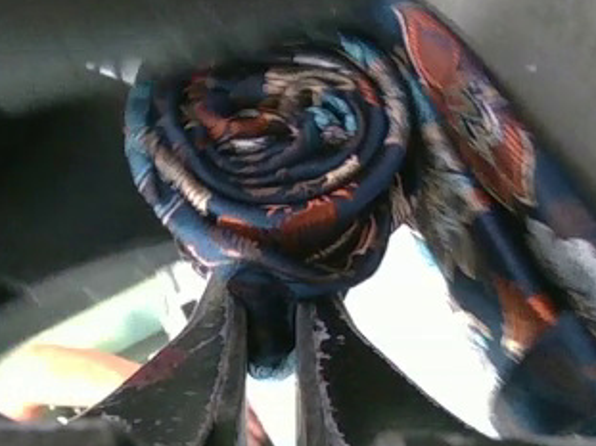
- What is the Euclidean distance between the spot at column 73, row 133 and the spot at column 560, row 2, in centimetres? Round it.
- 12 centimetres
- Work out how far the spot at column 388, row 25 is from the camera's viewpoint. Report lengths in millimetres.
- 122 millimetres
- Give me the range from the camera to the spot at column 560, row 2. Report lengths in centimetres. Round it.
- 9 centimetres
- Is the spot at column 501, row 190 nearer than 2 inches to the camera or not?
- No
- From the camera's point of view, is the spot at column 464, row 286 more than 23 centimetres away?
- No
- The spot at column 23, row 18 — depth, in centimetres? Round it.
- 11 centimetres
